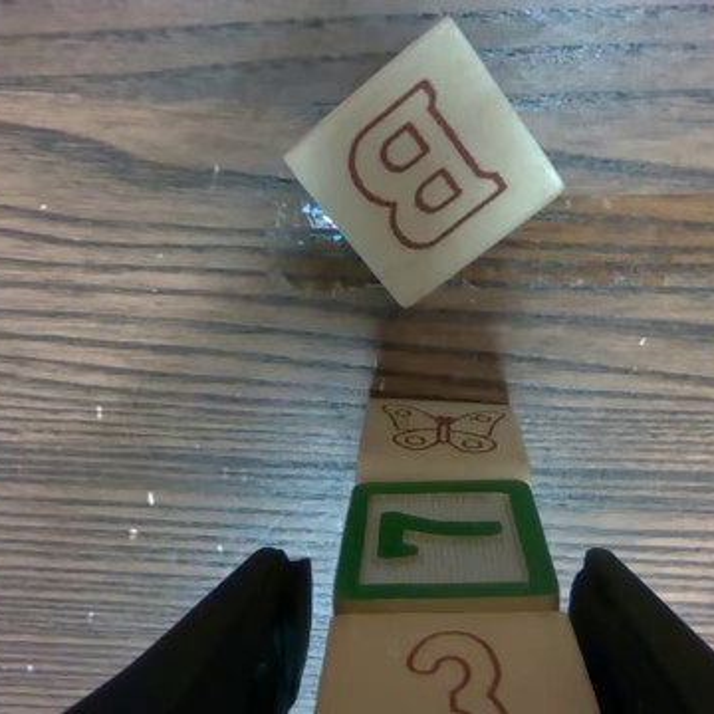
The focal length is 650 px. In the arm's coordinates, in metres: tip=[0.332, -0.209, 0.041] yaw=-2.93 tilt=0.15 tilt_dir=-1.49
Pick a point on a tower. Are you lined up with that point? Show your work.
Tower: at (447, 540)
Spot straight below the gripper: (410, 445)
Gap right in the image: about 0.004 m
Gap up in the image: about 0.008 m (measured parallel to the ground, though from here the point appears below the landing spot)
Image right, in the arm's axes = (cos(yaw), sin(yaw)) = (cos(-2.93), sin(-2.93)) = (-0.978, -0.210)
Image up, in the arm's axes = (-sin(yaw), cos(yaw)) = (0.210, -0.978)
Move = gap right * image right + gap up * image up = 0.004 * (-0.978, -0.210) + 0.008 * (0.210, -0.978) = (-0.002, -0.009) m
Goal = tip + move = (0.332, -0.209) + (-0.002, -0.009) = (0.330, -0.218) m
Distance to move = sqrt((-0.002)^2 + (-0.009)^2) = 0.009 m
Lined up (within 0.02 m)? 0.009 < 0.02, so yes
